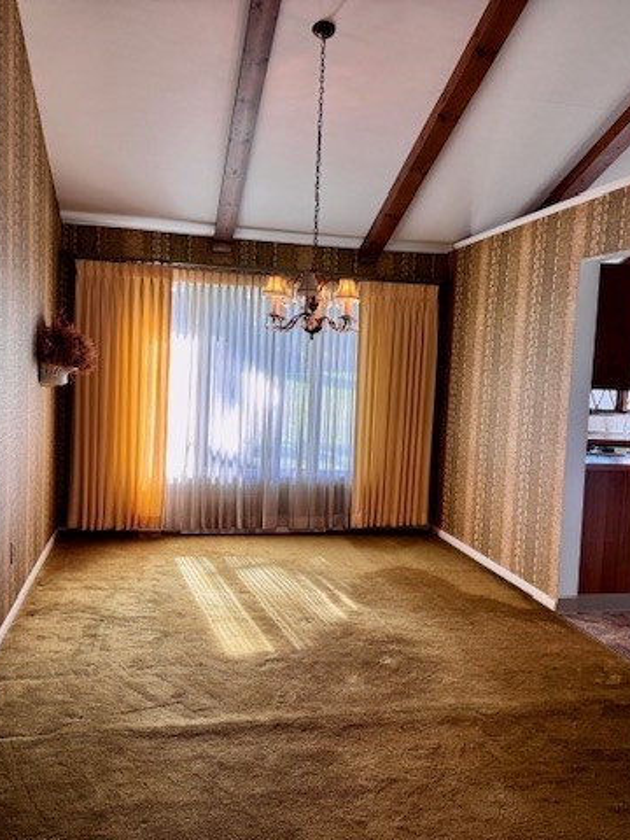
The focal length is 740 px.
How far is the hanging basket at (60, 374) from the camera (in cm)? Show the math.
Opposite edges: (38, 366), (77, 372)
True span ≈ 23.9 cm
Apparent span = √((77 − 38)² + (372 − 366)²) = 39 px
Distance = focal length × true span / apparent span = 740 × 23.9 / 39 = 453.5 cm
